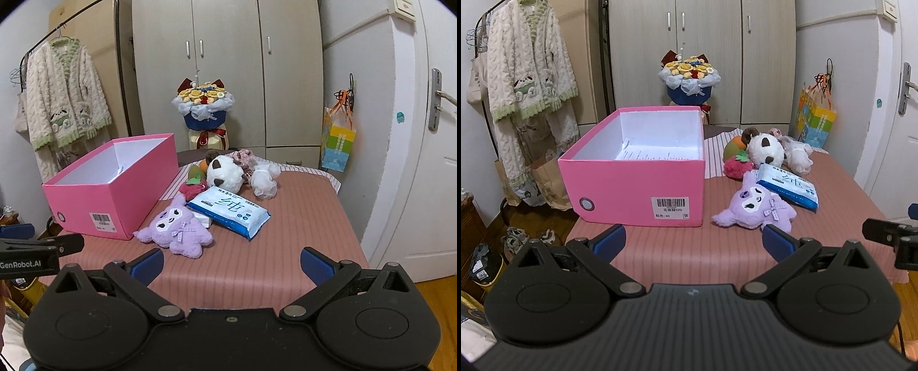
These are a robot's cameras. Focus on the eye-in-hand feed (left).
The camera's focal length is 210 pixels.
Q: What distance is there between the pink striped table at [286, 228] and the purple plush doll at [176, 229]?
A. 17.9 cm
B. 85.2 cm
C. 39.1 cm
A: A
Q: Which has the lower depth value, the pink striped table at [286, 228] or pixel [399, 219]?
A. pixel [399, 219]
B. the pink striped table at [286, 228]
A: B
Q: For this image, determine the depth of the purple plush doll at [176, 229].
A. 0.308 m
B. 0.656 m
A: A
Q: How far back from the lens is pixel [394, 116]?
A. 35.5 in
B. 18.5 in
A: B
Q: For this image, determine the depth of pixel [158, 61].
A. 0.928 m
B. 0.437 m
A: A
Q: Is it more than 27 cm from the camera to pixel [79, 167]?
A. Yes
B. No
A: A
